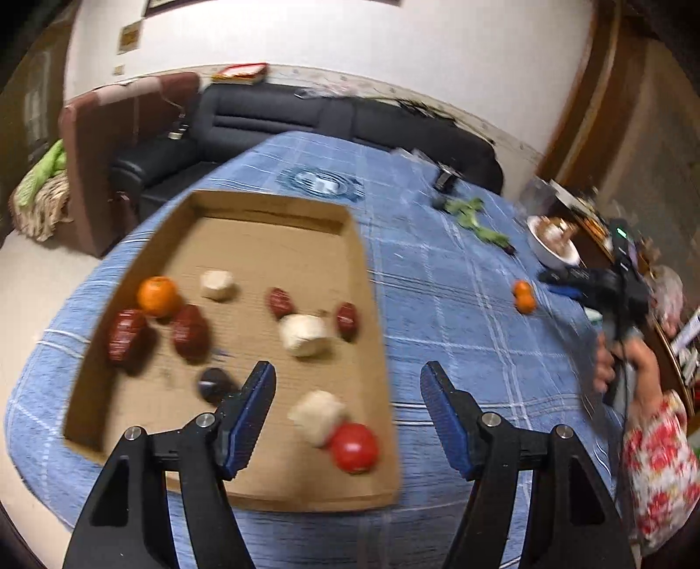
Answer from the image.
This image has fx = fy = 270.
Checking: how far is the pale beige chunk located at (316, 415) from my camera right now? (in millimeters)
147 mm
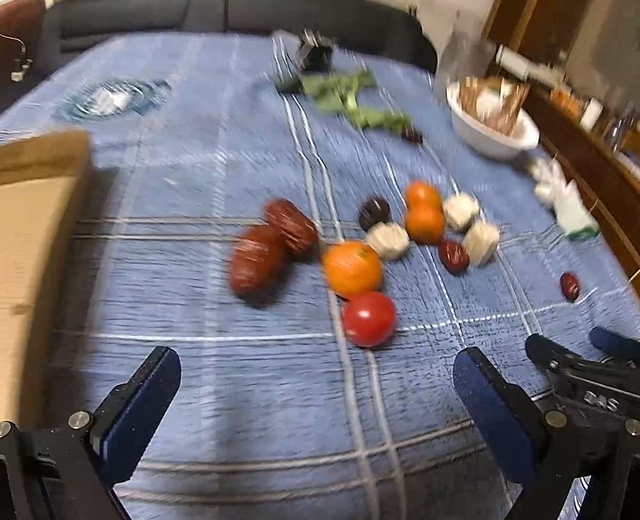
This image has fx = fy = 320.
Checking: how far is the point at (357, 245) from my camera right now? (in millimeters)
186 mm
